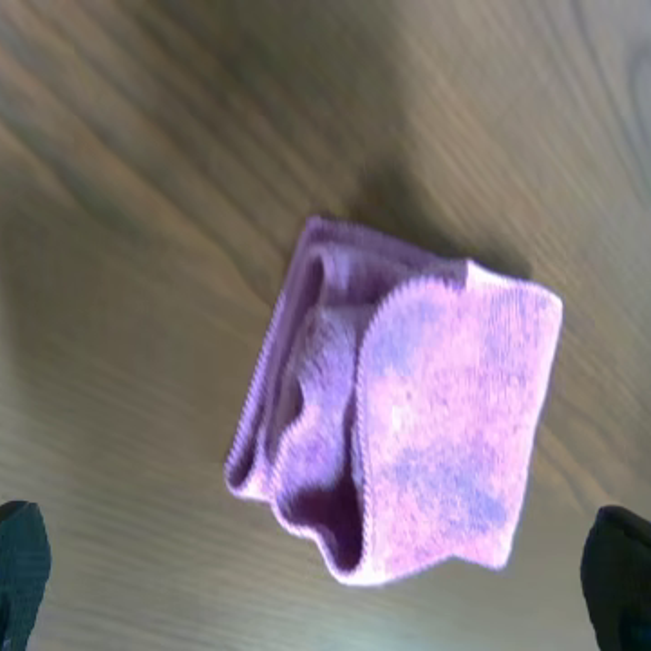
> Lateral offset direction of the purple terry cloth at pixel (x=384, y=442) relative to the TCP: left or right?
right
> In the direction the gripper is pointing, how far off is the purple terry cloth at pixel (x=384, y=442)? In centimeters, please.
~9.6cm
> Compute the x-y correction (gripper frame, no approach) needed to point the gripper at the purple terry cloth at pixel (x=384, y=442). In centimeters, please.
right by 2.6cm, then down by 5.4cm
